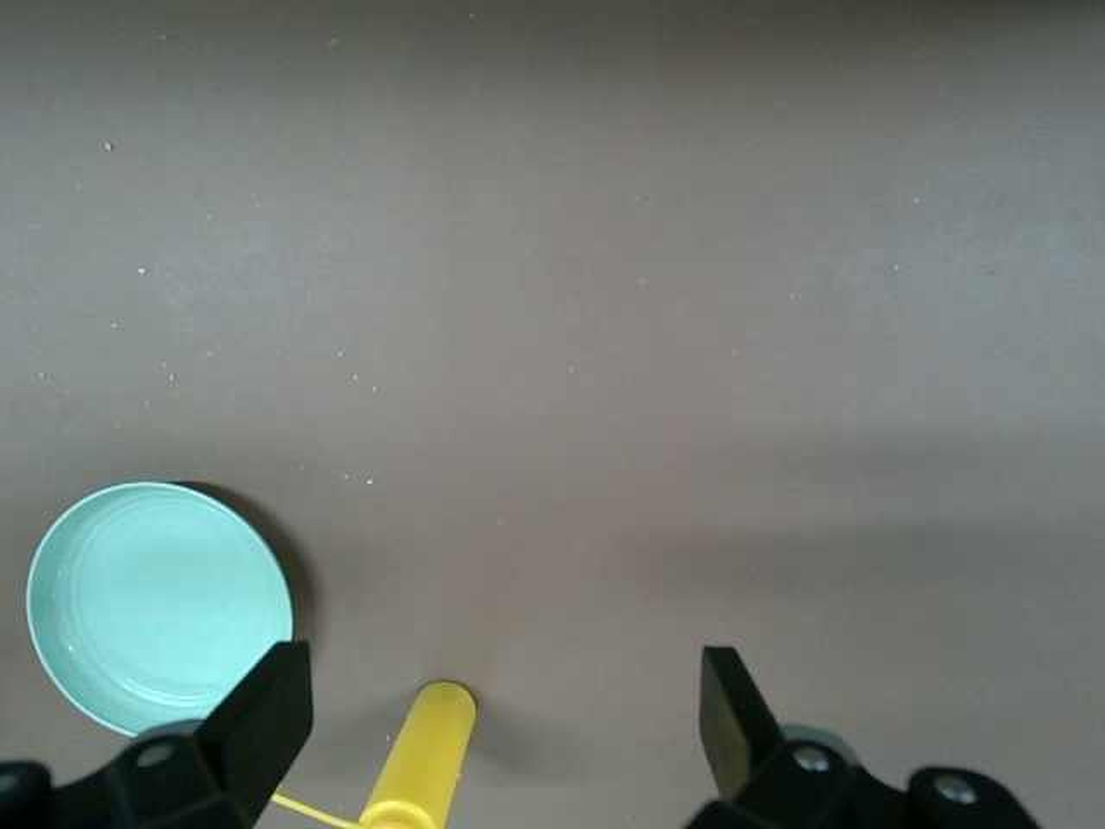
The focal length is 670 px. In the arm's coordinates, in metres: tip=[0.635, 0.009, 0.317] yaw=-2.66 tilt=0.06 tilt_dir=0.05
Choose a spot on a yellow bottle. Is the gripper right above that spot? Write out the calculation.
Yellow bottle: pixel (422, 752)
Spot straight below the gripper: (563, 460)
Offset right in the image ≈ -0.087 m
Offset up in the image ≈ -0.175 m
Image right, in the arm's axes = (cos(yaw), sin(yaw)) = (cos(-2.66), sin(-2.66)) = (-0.886, -0.463)
Image up, in the arm's axes = (-sin(yaw), cos(yaw)) = (0.463, -0.886)
Move = offset right * image right + offset up * image up = -0.087 * (-0.886, -0.463) + (-0.175) * (0.463, -0.886) = (-0.004, 0.195) m
New position = tip + move = (0.635, 0.009) + (-0.004, 0.195) = (0.631, 0.204) m
Length of the move = sqrt((-0.004)^2 + 0.195^2) = 0.195 m
Lined up (within 0.02 m)? 0.195 >= 0.02, so no
